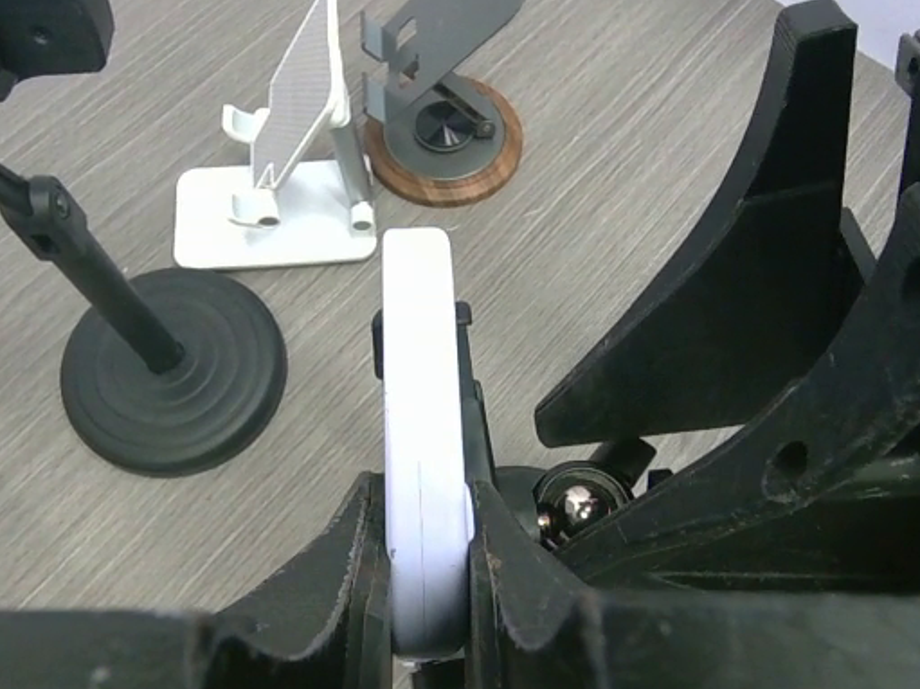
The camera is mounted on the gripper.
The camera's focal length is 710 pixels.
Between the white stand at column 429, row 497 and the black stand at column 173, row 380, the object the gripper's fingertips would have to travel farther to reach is the black stand.
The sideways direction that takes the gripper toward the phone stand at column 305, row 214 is left.
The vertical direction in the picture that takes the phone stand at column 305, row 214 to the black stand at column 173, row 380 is down.
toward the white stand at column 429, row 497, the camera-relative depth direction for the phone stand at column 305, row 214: closer
